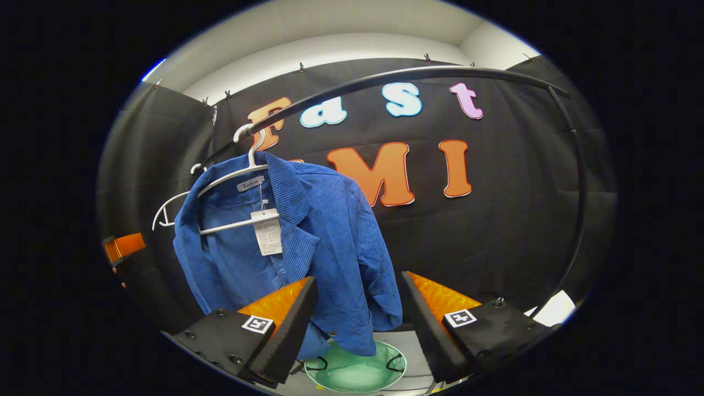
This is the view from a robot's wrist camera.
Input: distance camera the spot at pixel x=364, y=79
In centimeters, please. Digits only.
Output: 17.0
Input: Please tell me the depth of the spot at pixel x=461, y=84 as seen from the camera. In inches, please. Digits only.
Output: 26.1
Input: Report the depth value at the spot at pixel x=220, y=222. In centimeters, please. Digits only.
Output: 27.2
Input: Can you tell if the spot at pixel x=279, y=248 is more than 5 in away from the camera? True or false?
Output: true
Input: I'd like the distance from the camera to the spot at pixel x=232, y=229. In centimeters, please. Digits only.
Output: 28.7
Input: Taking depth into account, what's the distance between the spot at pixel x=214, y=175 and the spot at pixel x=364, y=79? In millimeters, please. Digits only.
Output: 308
